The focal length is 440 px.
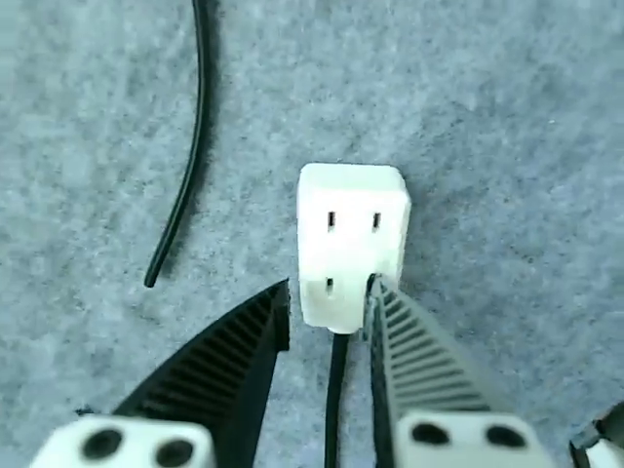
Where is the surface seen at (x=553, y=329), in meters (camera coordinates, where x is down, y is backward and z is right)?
(0.035, -0.162, 0.088)

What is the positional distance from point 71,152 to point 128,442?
90 mm

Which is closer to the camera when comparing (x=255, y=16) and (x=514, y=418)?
(x=514, y=418)

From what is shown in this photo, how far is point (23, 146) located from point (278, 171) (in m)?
0.073

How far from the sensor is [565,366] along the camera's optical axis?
0.171 m

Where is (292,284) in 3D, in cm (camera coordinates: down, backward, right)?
(1.7, -15.0, -0.7)

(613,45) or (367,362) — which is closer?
(613,45)

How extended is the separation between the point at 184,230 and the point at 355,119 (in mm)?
63

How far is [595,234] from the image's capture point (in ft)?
0.477

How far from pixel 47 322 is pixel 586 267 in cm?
18.7

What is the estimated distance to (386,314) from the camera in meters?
0.112

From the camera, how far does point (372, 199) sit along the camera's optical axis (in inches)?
4.58

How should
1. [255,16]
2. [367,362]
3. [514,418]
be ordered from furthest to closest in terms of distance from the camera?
1. [367,362]
2. [255,16]
3. [514,418]

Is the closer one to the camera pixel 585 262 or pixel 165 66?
pixel 165 66

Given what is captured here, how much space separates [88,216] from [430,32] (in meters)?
0.113

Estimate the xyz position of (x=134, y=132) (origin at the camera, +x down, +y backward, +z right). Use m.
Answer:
(-0.029, -0.126, -0.051)

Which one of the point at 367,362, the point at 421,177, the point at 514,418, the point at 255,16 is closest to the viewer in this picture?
the point at 514,418

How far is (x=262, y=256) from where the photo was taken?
0.145m

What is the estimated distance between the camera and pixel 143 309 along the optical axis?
153 mm

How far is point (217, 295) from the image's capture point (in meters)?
0.152

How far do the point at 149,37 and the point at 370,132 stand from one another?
0.212 ft

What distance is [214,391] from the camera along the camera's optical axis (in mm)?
89

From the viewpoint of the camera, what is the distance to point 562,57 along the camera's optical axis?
120mm
